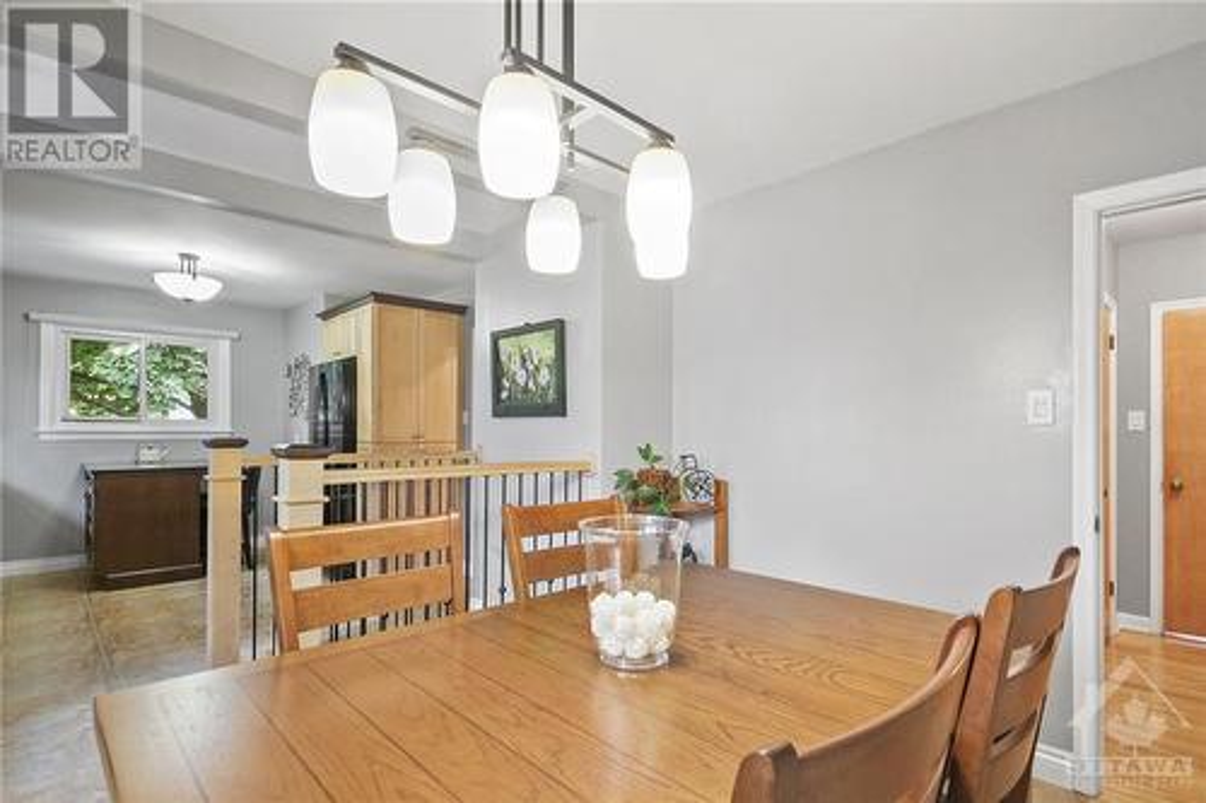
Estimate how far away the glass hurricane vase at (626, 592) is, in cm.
116.6
